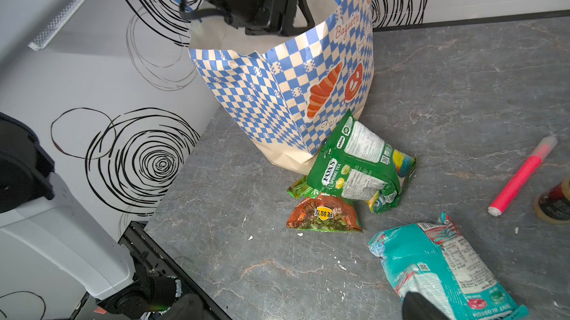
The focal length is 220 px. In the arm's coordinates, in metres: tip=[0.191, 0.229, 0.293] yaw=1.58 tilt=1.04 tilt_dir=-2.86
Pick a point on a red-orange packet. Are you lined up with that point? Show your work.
Red-orange packet: at (323, 216)
Spot straight below the gripper: (377, 307)
Offset right in the image ≈ -0.060 m
Offset up in the image ≈ 0.127 m
Image right, in the arm's axes = (cos(yaw), sin(yaw)) = (cos(1.58), sin(1.58)) = (-0.009, 1.000)
Image up, in the arm's axes = (-sin(yaw), cos(yaw)) = (-1.000, -0.009)
Move = offset right × image right + offset up × image up = -0.060 × (-0.009, 1.000) + 0.127 × (-1.000, -0.009) = (-0.126, -0.061) m
New position = tip + move = (0.191, 0.229) + (-0.126, -0.061) = (0.065, 0.168) m
Distance to move = √((-0.126)² + (-0.061)²) = 0.140 m
Lined up (within 0.02 m)? 0.140 ≥ 0.02, so no
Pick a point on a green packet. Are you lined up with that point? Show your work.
Green packet: at (360, 163)
Spot straight below the gripper: (377, 307)
Offset right in the image ≈ 0.017 m (measured parallel to the ground, though from here the point appears left of the landing spot)
Offset up in the image ≈ 0.180 m
Image right, in the arm's axes = (cos(yaw), sin(yaw)) = (cos(1.58), sin(1.58)) = (-0.009, 1.000)
Image up, in the arm's axes = (-sin(yaw), cos(yaw)) = (-1.000, -0.009)
Move = offset right × image right + offset up × image up = 0.017 × (-0.009, 1.000) + 0.180 × (-1.000, -0.009) = (-0.180, 0.015) m
New position = tip + move = (0.191, 0.229) + (-0.180, 0.015) = (0.011, 0.244) m
Distance to move = √((-0.180)² + 0.015²) = 0.181 m
Lined up (within 0.02 m)? 0.181 ≥ 0.02, so no
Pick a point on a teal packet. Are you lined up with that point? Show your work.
Teal packet: at (447, 273)
Spot straight below the gripper: (377, 307)
Offset right in the image ≈ 0.095 m
Offset up in the image ≈ 0.034 m
Image right, in the arm's axes = (cos(yaw), sin(yaw)) = (cos(1.58), sin(1.58)) = (-0.009, 1.000)
Image up, in the arm's axes = (-sin(yaw), cos(yaw)) = (-1.000, -0.009)
Move = offset right × image right + offset up × image up = 0.095 × (-0.009, 1.000) + 0.034 × (-1.000, -0.009) = (-0.035, 0.095) m
New position = tip + move = (0.191, 0.229) + (-0.035, 0.095) = (0.156, 0.324) m
Distance to move = √((-0.035)² + 0.095²) = 0.101 m
Lined up (within 0.02 m)? 0.101 ≥ 0.02, so no
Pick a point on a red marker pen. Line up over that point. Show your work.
Red marker pen: at (520, 176)
Spot straight below the gripper: (377, 307)
Offset right in the image ≈ 0.220 m
Offset up in the image ≈ 0.149 m
Image right, in the arm's axes = (cos(yaw), sin(yaw)) = (cos(1.58), sin(1.58)) = (-0.009, 1.000)
Image up, in the arm's axes = (-sin(yaw), cos(yaw)) = (-1.000, -0.009)
Move = offset right × image right + offset up × image up = 0.220 × (-0.009, 1.000) + 0.149 × (-1.000, -0.009) = (-0.151, 0.219) m
New position = tip + move = (0.191, 0.229) + (-0.151, 0.219) = (0.040, 0.448) m
Distance to move = √((-0.151)² + 0.219²) = 0.266 m
Already lined up (within 0.02 m)? 0.266 ≥ 0.02, so no
